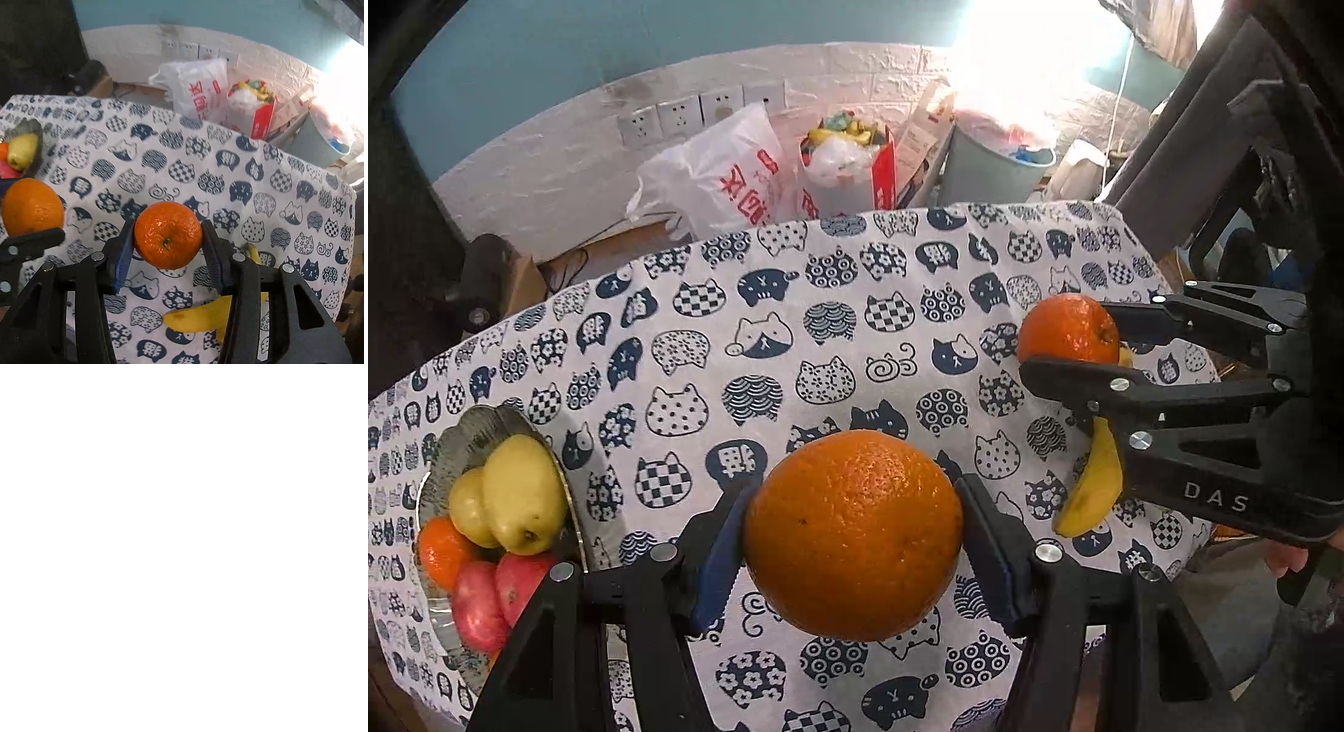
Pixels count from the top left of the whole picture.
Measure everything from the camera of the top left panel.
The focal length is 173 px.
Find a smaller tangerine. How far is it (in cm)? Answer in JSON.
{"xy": [168, 235], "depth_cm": 9.5}
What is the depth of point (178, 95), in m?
0.62
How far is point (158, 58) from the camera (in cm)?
67.4
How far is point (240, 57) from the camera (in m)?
0.52
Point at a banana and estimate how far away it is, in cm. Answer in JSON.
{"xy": [197, 315], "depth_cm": 15.1}
